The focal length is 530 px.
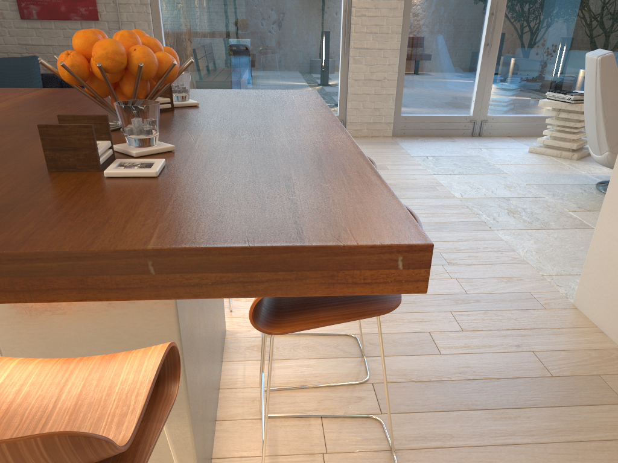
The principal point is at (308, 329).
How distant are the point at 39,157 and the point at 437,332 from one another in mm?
1685

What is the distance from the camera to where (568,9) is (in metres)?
5.61

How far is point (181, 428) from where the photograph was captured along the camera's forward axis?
4.04ft

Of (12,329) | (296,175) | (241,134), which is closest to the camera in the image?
(296,175)

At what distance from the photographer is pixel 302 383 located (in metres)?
1.95

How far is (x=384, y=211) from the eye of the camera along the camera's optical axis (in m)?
0.79

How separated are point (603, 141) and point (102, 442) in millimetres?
4320

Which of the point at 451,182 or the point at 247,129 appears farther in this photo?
the point at 451,182

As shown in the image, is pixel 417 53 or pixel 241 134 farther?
pixel 417 53

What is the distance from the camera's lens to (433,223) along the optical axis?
3504mm

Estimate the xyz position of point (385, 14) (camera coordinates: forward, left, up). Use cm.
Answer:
(541, -78, 324)

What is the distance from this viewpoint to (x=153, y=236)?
690mm

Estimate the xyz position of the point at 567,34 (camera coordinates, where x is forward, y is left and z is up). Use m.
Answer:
(5.73, -2.82, 3.21)

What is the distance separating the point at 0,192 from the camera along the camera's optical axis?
85 cm

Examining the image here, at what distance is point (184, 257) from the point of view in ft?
2.18

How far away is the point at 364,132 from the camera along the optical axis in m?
5.99

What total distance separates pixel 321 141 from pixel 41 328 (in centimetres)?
74

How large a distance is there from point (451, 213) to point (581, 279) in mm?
1387

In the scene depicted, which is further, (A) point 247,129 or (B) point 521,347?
(B) point 521,347

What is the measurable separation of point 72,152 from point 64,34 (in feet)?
17.9

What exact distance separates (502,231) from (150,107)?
9.22 ft

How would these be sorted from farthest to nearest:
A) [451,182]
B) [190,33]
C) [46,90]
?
[190,33]
[451,182]
[46,90]

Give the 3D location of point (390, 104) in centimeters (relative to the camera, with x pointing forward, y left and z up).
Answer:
(586, -91, 251)
